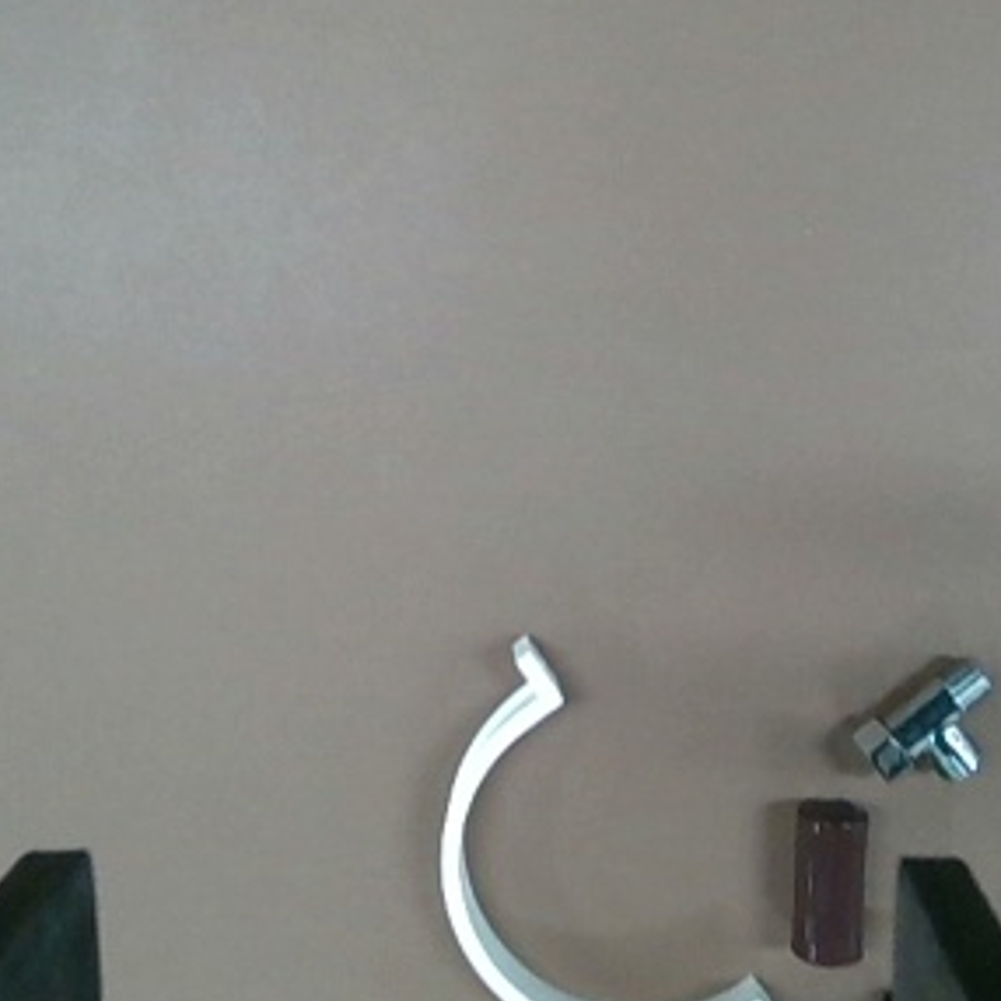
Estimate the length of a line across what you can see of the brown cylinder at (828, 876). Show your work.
Actual size: about 6.6 cm
Edges: (826, 964), (831, 800)
Apparent size = sqrt((831 - 826)^2 + (964 - 800)^2) = 164 px
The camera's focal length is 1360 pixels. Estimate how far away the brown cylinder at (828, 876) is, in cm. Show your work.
Distance = focal length * actual size / apparent size = 1360 * 6.6 / 164 = 54.7 cm
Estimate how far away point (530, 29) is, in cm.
54.3
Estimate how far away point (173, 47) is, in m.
0.540
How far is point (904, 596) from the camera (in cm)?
56.3
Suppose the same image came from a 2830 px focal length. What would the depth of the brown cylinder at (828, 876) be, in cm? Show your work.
Distance = focal length * actual size / apparent size = 2830 * 6.6 / 164 = 113.9 cm
